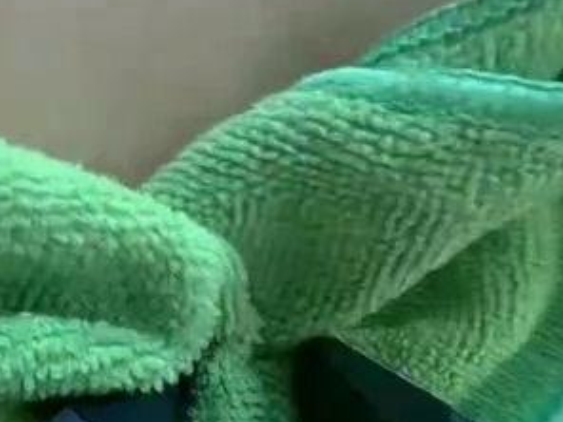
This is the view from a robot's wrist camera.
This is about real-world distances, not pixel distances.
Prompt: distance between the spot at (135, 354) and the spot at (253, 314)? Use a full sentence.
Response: In the real scene, the spot at (135, 354) and the spot at (253, 314) are separated by 23 mm, point to point.

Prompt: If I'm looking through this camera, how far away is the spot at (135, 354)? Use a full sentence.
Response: Measured from the camera, the spot at (135, 354) is 79 mm away.

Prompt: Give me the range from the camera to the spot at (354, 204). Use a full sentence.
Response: Looking through the camera, the spot at (354, 204) is about 95 mm away.

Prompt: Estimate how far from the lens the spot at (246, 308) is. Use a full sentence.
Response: Relative to the camera, the spot at (246, 308) sits at a depth of 96 mm.

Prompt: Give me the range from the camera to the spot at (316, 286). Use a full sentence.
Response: From the lens, the spot at (316, 286) is about 98 mm away.

